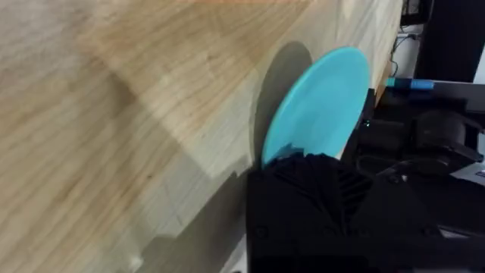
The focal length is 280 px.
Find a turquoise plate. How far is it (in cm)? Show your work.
Location: (319, 111)
Edges: (298, 151), (353, 48)
Size in pixels = √((353 − 298)² + (151 − 48)²) = 117 px
Actual size ≈ 7.5 cm
Distance from the camera = focal length × actual size / size in pixels = 280 × 7.5 / 117 = 17.9 cm
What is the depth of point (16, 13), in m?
0.06
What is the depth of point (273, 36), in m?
0.17
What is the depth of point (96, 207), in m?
0.09
